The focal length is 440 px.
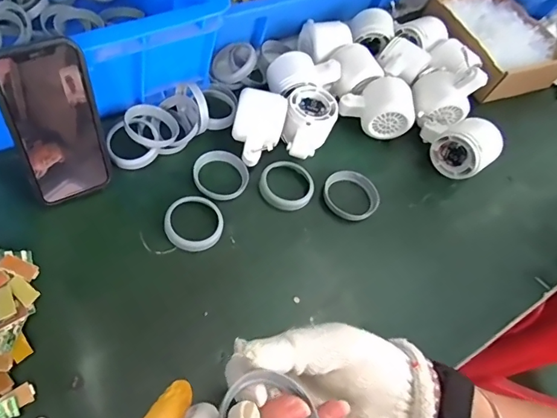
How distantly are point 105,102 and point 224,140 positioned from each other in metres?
0.139

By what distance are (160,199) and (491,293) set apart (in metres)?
0.359

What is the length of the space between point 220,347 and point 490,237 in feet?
1.079

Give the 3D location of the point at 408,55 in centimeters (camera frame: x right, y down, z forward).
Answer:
(15.1, -18.5, 55.8)

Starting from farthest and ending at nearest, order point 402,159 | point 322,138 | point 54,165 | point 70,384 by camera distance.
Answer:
point 402,159 > point 322,138 > point 54,165 > point 70,384

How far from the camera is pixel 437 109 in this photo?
0.559m

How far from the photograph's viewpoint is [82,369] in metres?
0.333

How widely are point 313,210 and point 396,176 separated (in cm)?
11.6

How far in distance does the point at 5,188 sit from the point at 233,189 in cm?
23.1

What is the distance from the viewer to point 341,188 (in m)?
0.503

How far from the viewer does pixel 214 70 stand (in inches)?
21.72

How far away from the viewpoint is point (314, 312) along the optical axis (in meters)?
0.424

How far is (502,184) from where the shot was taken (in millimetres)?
574

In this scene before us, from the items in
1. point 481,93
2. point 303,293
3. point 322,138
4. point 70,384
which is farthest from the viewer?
point 481,93

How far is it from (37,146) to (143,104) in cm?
14.1

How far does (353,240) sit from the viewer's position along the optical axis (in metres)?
0.477

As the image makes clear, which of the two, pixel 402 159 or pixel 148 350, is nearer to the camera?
pixel 148 350

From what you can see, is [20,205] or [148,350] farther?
[20,205]

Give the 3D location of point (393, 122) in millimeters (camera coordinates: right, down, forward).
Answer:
(129, -101, 534)

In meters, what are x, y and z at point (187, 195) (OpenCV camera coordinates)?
(-0.099, -0.014, 0.453)

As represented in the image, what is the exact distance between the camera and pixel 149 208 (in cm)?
43.5

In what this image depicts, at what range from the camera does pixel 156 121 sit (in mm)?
483

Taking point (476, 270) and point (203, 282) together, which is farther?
point (476, 270)
